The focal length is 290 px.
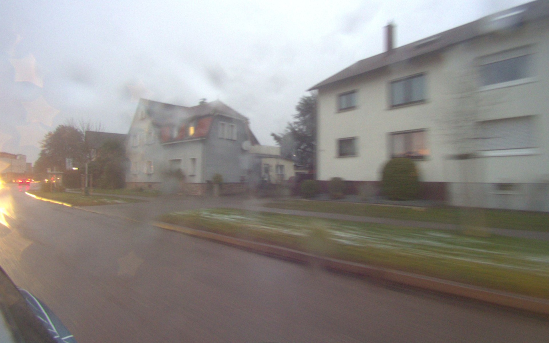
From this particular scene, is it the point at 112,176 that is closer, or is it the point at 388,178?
the point at 388,178

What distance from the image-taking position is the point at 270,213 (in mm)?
11177

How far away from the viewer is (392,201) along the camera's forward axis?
13017mm

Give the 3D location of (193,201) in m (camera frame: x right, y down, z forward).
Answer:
(-4.98, 1.96, 18.41)

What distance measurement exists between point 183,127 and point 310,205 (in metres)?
16.1

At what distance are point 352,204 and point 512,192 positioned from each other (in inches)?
241

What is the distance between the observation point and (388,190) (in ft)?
43.0

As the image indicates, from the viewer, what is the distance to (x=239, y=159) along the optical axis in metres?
26.0

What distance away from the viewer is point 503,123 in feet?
38.5

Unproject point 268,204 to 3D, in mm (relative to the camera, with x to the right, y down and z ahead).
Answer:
(-119, 1772, 15177)

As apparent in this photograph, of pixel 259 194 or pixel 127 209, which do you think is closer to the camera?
pixel 127 209

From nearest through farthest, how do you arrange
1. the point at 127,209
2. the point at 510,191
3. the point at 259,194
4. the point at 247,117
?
the point at 510,191 < the point at 127,209 < the point at 259,194 < the point at 247,117

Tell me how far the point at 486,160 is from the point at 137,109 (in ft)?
98.1

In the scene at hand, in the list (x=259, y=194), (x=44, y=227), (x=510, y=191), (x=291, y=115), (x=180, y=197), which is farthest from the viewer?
(x=291, y=115)

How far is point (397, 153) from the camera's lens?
13113 millimetres

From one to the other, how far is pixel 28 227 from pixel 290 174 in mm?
31161

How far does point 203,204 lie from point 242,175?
9.92 m

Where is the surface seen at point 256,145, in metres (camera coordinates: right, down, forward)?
(-1.43, -2.46, 29.24)

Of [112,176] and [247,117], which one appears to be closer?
[247,117]

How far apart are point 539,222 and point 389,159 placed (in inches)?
287

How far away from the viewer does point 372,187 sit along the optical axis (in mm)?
16020

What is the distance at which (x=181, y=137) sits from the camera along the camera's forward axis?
2484 cm

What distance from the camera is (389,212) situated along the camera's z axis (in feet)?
37.2
